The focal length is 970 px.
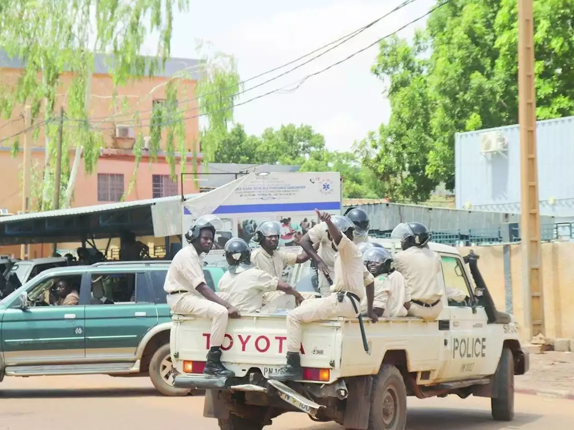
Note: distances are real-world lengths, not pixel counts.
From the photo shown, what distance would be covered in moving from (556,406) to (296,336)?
236 inches

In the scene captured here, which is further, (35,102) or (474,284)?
(35,102)

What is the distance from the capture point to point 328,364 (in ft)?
26.0

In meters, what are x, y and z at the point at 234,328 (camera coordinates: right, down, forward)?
(-0.46, 1.00, 8.46)

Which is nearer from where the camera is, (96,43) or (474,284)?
(474,284)

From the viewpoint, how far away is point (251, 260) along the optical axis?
952 cm

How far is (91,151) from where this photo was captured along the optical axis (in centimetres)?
3586

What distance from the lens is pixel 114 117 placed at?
4164 cm

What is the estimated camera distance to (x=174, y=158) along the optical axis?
38.1 metres

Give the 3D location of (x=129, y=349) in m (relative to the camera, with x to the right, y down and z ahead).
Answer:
(-2.17, 1.86, 13.39)

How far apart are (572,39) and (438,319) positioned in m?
24.9

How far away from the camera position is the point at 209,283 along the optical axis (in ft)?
45.3

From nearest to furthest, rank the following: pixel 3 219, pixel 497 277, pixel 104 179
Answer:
1. pixel 497 277
2. pixel 3 219
3. pixel 104 179

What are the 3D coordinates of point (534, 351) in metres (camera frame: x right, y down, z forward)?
(4.48, 2.46, 17.51)

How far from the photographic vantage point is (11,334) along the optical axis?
13.2 metres

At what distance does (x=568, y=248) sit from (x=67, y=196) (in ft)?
74.8

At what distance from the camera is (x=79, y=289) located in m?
13.6

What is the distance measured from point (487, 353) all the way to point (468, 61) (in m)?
25.9

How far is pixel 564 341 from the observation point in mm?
17741

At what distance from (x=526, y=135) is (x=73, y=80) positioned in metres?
22.4

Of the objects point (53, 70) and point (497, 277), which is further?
point (53, 70)

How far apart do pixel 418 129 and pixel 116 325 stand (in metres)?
26.9

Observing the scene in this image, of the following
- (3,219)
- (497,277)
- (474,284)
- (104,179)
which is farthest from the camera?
(104,179)
